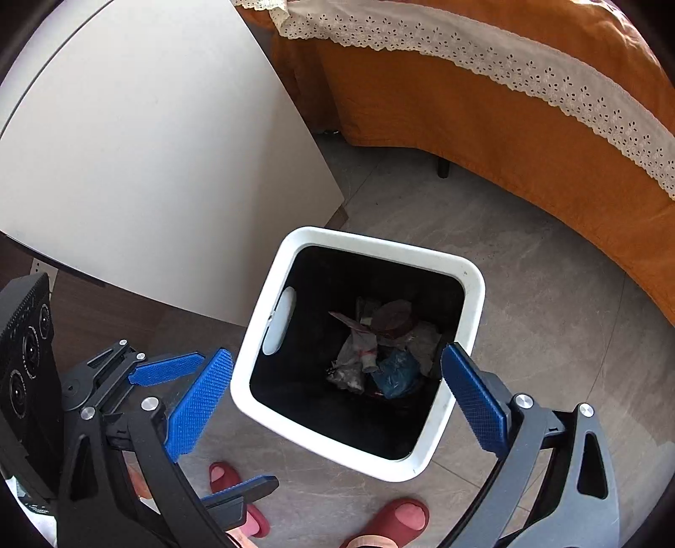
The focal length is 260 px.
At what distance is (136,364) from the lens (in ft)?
0.408

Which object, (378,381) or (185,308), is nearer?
(185,308)

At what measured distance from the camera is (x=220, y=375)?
0.096 meters

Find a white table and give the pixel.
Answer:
[147,148]

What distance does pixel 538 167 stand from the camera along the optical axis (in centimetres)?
28.6

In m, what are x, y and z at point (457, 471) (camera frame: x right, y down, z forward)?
(0.235, 0.383, 0.351)

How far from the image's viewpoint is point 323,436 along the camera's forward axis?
0.653ft

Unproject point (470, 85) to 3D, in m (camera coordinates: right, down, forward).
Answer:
(0.178, -0.253, 0.243)

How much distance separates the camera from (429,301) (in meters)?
0.312

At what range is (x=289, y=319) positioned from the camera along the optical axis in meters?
0.299

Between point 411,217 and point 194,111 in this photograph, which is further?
point 411,217

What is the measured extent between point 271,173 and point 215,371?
0.315 meters

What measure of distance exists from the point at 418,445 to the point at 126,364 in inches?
8.99

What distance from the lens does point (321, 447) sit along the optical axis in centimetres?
19.3

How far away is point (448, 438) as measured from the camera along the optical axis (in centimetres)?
38.7

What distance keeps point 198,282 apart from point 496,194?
2.108ft

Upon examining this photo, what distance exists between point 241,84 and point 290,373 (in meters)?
0.372

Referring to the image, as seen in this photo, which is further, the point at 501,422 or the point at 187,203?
the point at 187,203
